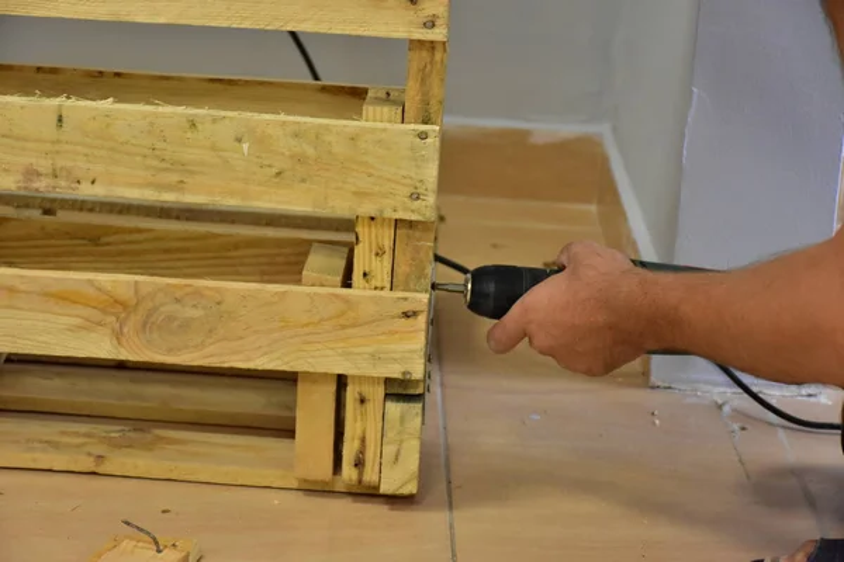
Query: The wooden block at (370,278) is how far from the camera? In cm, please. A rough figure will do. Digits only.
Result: 135
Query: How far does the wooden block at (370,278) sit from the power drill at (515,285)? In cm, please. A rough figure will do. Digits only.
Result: 13
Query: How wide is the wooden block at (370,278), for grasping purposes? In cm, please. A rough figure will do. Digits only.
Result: 3
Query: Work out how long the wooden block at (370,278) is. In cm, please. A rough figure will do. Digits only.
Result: 35
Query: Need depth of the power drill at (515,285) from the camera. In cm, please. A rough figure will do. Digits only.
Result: 138
